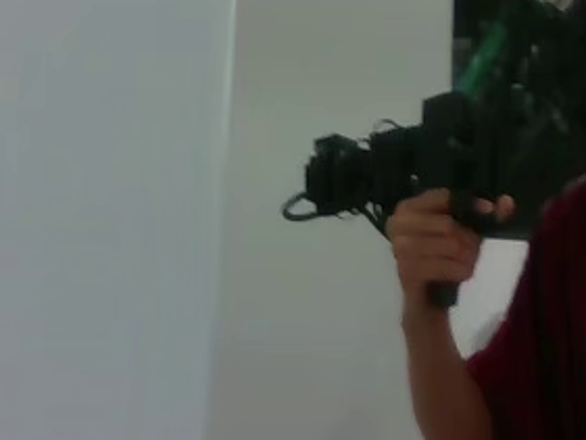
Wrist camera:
How far is the spot at [207, 363] from where the picture was taken? (Unit: meters) No need to be exact. Answer in JSON. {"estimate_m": 0.85}
Distance of the spot at [568, 265] from the lens? (Unit: meters) No need to be exact. Answer in JSON. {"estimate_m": 1.17}
Estimate the camera's range to the spot at [184, 257]. (Unit: meters) No need to be exact. Answer in JSON. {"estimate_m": 0.85}
Of the spot at [340, 307] and the spot at [11, 430], which sits deeper in the scene? Answer in JSON. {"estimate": "spot at [340, 307]"}
Depth estimate for the spot at [386, 282], please. (Unit: meters) No need to be exact. Answer in JSON. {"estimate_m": 1.94}
Camera-to-spot at [411, 420] range? (Unit: meters) No need to be exact. Answer in JSON. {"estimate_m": 1.90}
how far between the spot at [11, 430] and the spot at [568, 265]
(Unit: meters) No need to be exact. Answer in JSON. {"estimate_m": 0.57}
